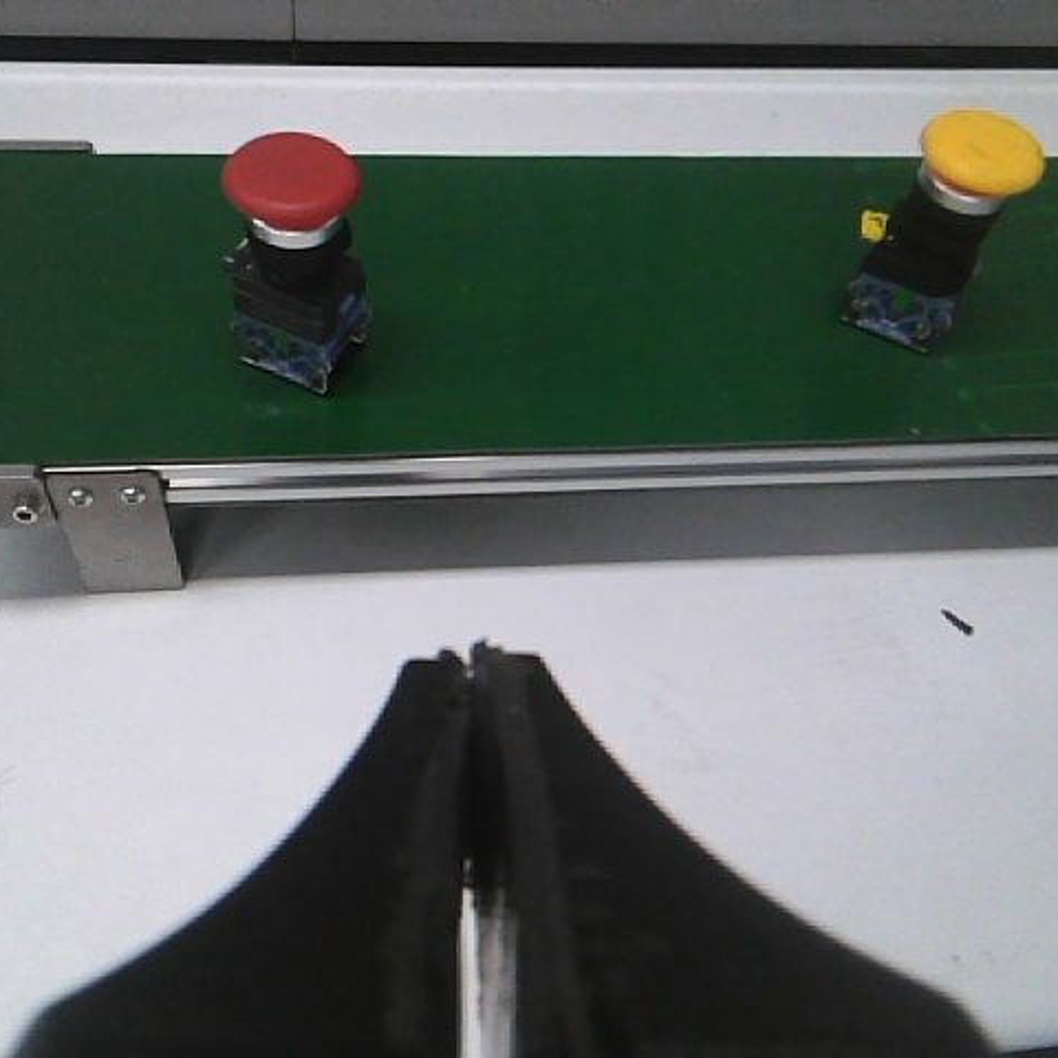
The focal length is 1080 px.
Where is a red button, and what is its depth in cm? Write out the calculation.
Pixel: (294, 181)
Edge pixels: (223, 181), (360, 181)
Size in the image = 360 - 223 = 137 px
Real size ≈ 4.0 cm
Distance = focal length × real size / size in the image = 1080 × 4.0 / 137 = 31.5 cm
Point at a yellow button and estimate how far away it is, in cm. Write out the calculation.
Pixel: (979, 153)
Edge pixels: (924, 153), (1043, 153)
Size in the image = 1043 - 924 = 119 px
Real size ≈ 3.7 cm
Distance = focal length × real size / size in the image = 1080 × 3.7 / 119 = 33.6 cm
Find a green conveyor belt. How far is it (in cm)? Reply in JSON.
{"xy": [38, 298], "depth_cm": 37.8}
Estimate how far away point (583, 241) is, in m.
0.421
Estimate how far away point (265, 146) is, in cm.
32.6
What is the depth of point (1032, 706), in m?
0.392
